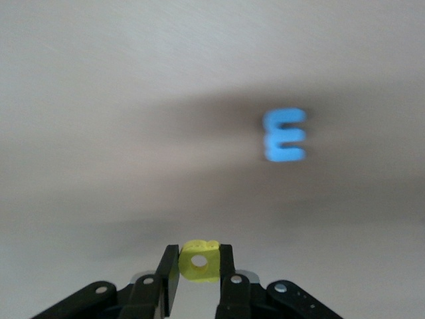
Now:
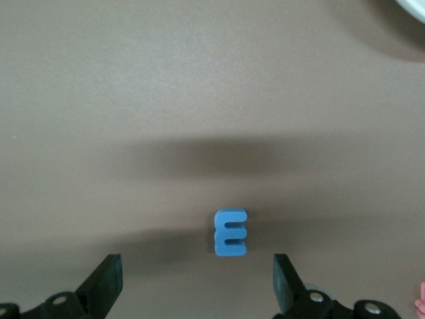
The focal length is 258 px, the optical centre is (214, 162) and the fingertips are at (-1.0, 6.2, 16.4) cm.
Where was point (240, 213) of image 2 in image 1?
[294, 111]
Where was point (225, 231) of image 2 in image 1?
[278, 132]
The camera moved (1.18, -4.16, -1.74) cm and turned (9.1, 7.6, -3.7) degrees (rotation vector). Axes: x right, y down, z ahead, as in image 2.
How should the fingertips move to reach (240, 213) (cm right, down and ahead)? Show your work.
Match in image 1: (294, 111)
Lens distortion: small
Corrected for the turn = (294, 111) rotated by (-9.1, -7.6, 3.7) degrees = (258, 157)
Shift in y = 157 − 213 = -56 px
Pixels from centre = 157 − 162 = -5 px
Depth = (focal length × move down − pixels from centre × move ahead) ÷ shift = (258 × (-4.16) − (-5) × (-1.74)) ÷ (-56) = (-1073.28 − 8.7) ÷ (-56) = -1081.98 ÷ (-56) = 19.3 cm
Right of the camera = (x − centre x) × depth ÷ focal length = (240 − 214) × 19.3 ÷ 258 = 1.9 cm
Down from the camera = (y − centre y) × depth ÷ focal length = (213 − 162) × 19.3 ÷ 258 = 3.8 cm
Offset = (right, down, depth) − fingertips = (1.9, 3.8, 19.3) − (-1.0, 6.2, 16.4) = (2.9, -2.4, 2.9) cm
Between the fingers? no
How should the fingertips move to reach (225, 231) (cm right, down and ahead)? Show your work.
Match in image 1: (278, 132)
Lens distortion: small
Corrected for the turn = (278, 132) rotated by (-9.1, -7.6, 3.7) degrees = (243, 176)
Shift in y = 176 − 231 = -55 px
Pixels from centre = 176 − 162 = 14 px
Depth = (focal length × move down − pixels from centre × move ahead) ÷ shift = (258 × (-4.16) − 14 × (-1.74)) ÷ (-55) = (-1073.28 − (-24.36)) ÷ (-55) = -1048.92 ÷ (-55) = 19.1 cm
Right of the camera = (x − centre x) × depth ÷ focal length = (225 − 214) × 19.1 ÷ 258 = 0.8 cm
Down from the camera = (y − centre y) × depth ÷ focal length = (231 − 162) × 19.1 ÷ 258 = 5.1 cm
Offset = (right, down, depth) − fingertips = (0.8, 5.1, 19.1) − (-1.0, 6.2, 16.4) = (1.8, -1.1, 2.7) cm
Between the fingers? no
